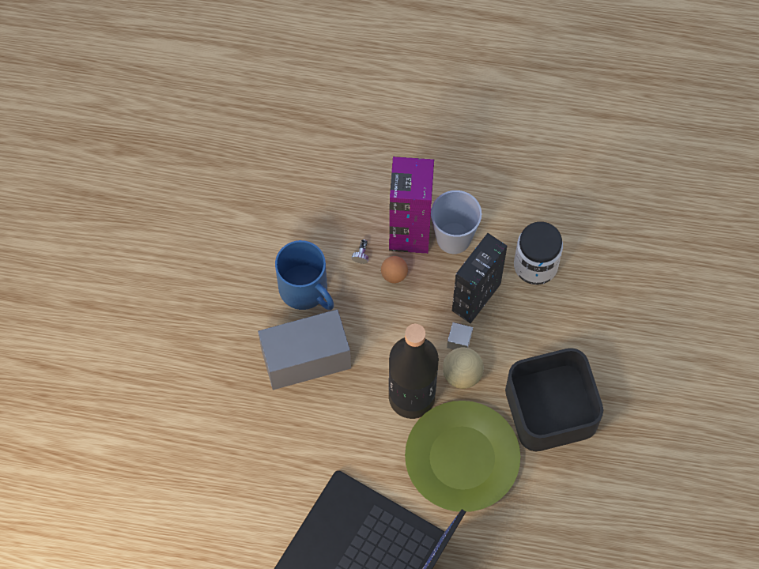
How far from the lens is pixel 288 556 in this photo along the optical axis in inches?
110.06

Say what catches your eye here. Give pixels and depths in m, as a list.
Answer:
- cube (459, 336): 2.907 m
- bolt (360, 254): 2.966 m

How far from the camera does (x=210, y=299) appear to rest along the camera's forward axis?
296.8 cm

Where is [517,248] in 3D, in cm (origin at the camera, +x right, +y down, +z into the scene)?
(22.5, -5.9, 290.9)

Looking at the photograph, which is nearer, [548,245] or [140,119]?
[548,245]

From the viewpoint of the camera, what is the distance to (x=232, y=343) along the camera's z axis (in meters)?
2.939

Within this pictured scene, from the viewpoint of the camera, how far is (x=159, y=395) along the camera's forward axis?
2.906 metres

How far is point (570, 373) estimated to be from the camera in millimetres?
2916

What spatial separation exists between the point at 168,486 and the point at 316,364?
1.003 ft

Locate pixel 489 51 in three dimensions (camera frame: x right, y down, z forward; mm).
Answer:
(194, -410, 3139)

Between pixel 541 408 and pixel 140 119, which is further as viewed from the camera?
pixel 140 119

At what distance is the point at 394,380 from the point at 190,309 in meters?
0.409

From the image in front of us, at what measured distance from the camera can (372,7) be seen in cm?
317.2

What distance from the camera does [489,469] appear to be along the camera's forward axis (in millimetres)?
2856

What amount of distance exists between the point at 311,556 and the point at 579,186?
2.570 ft

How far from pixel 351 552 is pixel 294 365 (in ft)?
1.010

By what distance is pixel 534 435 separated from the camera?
2803 mm
